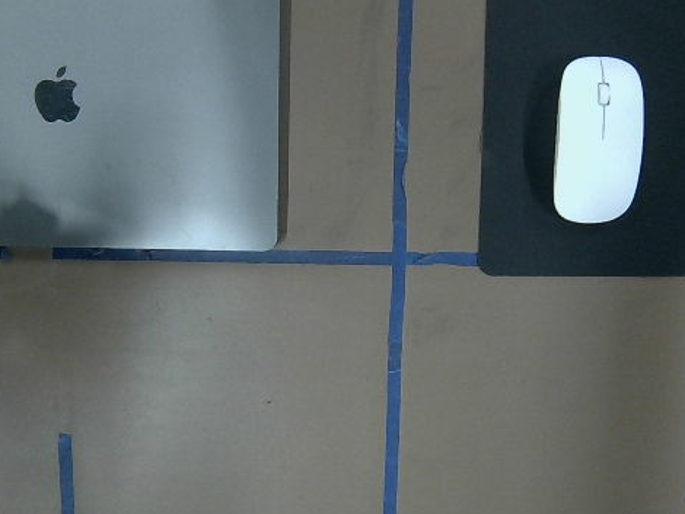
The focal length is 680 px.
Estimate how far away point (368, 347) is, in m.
0.503
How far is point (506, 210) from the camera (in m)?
0.489
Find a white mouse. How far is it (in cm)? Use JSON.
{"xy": [599, 124], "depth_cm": 45.6}
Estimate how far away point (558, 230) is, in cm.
49.1
